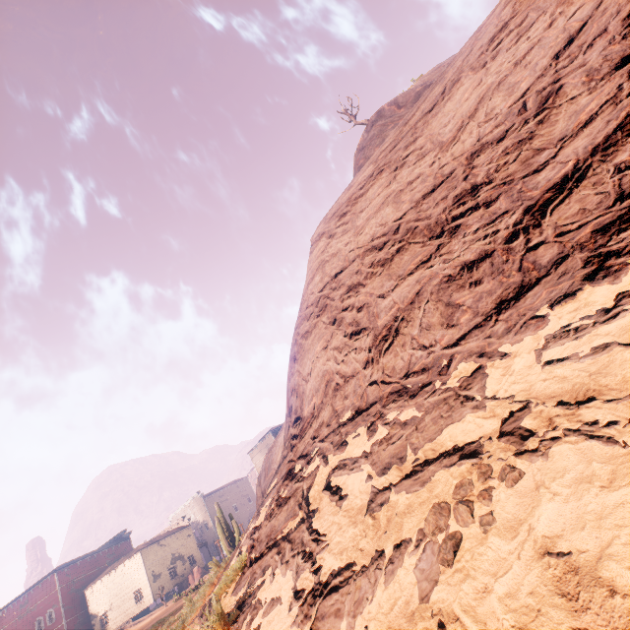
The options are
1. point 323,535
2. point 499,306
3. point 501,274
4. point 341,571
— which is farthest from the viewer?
point 501,274

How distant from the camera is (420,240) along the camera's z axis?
20.6ft

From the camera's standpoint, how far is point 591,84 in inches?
175

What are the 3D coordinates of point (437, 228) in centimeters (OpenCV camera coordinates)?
(233, -163, 598)

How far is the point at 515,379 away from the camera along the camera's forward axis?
8.71 ft

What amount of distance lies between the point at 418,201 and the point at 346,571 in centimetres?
701

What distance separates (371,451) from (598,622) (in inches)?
112

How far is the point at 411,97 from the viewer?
22359 millimetres

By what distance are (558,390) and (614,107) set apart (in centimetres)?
401

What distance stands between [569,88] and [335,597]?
7.18 m

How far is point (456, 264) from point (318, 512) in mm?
3944

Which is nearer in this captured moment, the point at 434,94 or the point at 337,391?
the point at 337,391

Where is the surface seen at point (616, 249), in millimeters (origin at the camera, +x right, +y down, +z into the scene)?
(2582, -560, 2695)

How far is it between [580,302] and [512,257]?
1397 mm

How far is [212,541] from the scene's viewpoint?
61031 mm

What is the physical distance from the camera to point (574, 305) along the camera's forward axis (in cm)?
273

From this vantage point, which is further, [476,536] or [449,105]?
[449,105]

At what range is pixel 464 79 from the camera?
8.45 metres

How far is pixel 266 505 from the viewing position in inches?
242

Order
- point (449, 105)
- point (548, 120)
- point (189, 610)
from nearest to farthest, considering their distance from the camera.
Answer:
point (548, 120)
point (189, 610)
point (449, 105)

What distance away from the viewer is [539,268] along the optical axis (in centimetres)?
345

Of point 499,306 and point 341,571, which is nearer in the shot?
point 341,571

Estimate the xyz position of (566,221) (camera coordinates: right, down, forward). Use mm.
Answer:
(2776, -1027, 3477)
